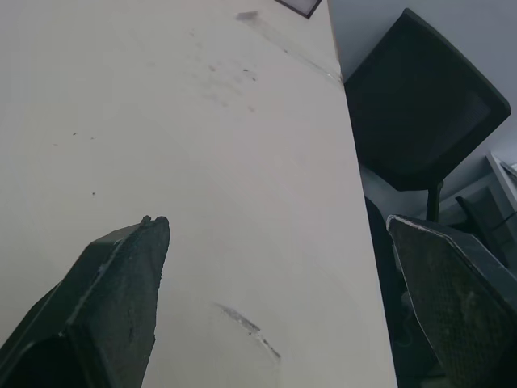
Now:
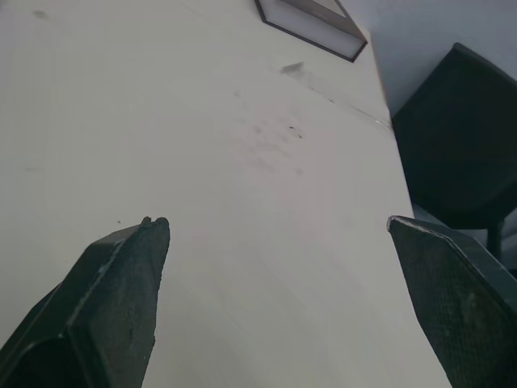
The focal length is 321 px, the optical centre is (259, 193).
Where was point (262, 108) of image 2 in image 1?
[216, 50]
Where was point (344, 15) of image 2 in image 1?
out of view
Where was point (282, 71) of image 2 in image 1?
[237, 18]
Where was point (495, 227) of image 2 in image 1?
[435, 188]
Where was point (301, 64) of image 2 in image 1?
[257, 13]
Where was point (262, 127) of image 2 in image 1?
[216, 67]
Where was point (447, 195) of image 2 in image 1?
[394, 157]
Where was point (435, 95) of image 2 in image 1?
[386, 60]
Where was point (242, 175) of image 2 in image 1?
[196, 108]
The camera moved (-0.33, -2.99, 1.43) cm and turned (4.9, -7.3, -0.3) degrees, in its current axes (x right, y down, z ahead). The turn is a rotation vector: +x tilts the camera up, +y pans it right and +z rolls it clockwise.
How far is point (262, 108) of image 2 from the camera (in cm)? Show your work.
In image 1: (216, 50)
Lens distortion: small
Corrected for the turn = (216, 50) rotated by (-4.9, 7.3, 0.3) degrees = (259, 83)
Parallax in y = 83 - 108 = -25 px
Pixels from centre = 83 - 193 = -110 px
Depth = (focal length * move down - pixels from centre * move ahead) / parallax = (321 * (-2.99) - (-110) * 1.43) / (-25) = (-959.79 - (-157.3)) / (-25) = -802.49 / (-25) = 32.1 cm
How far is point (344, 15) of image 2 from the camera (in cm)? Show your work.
In image 1: out of view, so can't triangulate
Estimated depth: about 56.7 cm
